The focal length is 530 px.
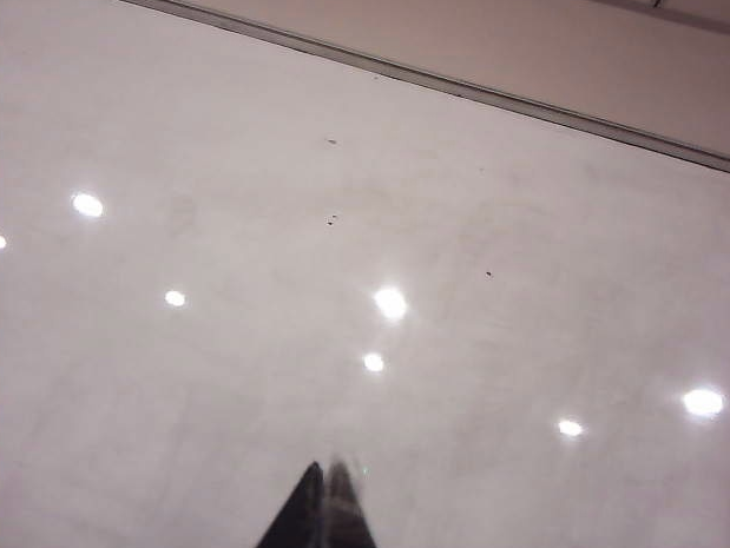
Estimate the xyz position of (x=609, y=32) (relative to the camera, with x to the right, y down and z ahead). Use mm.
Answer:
(229, -227, 503)

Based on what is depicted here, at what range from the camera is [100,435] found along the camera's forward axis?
36.6 centimetres

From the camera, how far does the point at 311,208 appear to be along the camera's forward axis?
0.43 meters

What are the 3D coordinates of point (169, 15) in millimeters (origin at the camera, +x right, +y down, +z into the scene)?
(-182, -240, 501)

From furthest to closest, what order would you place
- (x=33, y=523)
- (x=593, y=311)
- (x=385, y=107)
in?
(x=385, y=107), (x=593, y=311), (x=33, y=523)

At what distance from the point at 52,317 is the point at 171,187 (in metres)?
0.13

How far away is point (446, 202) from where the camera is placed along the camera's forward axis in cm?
43.9

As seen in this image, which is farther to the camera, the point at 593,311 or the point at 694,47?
the point at 694,47

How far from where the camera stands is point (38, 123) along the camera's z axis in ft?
1.49

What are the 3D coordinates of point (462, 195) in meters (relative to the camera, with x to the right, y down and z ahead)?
(0.081, -0.065, 0.441)

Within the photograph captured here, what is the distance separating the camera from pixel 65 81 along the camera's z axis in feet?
1.54

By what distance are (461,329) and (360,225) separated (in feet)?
0.38

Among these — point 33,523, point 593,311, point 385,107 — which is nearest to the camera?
point 33,523

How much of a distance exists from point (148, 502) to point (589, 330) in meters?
0.33

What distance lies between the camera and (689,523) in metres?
0.35

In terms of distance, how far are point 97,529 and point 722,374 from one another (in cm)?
44.1

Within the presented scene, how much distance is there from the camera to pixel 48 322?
39.3 cm

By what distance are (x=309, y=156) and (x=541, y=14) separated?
267 millimetres

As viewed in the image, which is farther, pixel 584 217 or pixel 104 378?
pixel 584 217

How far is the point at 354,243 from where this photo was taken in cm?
42.3

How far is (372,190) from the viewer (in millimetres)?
441

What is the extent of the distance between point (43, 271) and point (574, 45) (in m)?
0.49
